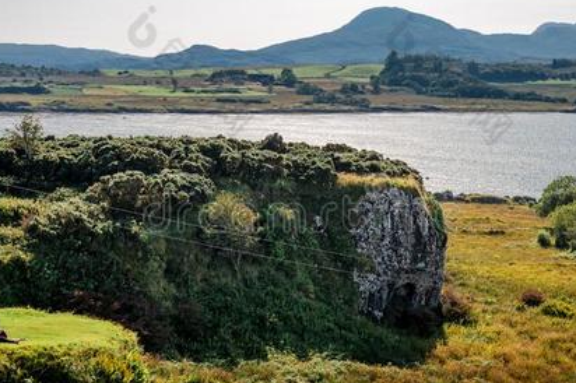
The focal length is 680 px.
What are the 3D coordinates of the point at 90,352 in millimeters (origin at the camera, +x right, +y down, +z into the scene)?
(-6236, 5101, 21586)

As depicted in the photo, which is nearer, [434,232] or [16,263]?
[16,263]

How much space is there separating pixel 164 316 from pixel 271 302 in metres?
7.12

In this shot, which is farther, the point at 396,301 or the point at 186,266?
the point at 396,301

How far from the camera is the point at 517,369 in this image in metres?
35.8

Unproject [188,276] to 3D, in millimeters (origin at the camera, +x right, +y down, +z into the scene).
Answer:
(-5408, 4591, 36897)

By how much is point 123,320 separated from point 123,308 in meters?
1.03

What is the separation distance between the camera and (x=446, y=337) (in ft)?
141

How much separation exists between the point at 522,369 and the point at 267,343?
1377cm

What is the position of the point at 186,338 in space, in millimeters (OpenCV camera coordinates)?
(-4984, 7273, 33514)

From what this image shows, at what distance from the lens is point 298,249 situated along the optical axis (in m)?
42.6

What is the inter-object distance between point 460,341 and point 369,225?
963 centimetres

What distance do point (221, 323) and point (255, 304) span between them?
3041 mm

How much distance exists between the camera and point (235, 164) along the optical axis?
4563 centimetres

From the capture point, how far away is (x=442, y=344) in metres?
41.2

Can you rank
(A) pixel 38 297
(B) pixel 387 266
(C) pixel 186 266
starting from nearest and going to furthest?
(A) pixel 38 297 < (C) pixel 186 266 < (B) pixel 387 266

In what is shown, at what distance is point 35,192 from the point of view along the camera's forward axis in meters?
40.7

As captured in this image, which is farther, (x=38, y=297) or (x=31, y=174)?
(x=31, y=174)

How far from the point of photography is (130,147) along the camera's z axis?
45154 mm

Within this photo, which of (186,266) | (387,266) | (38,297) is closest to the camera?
(38,297)

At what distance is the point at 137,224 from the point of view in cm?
3693

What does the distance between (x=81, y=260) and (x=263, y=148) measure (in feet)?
68.7

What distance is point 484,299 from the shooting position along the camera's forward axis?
53083 millimetres
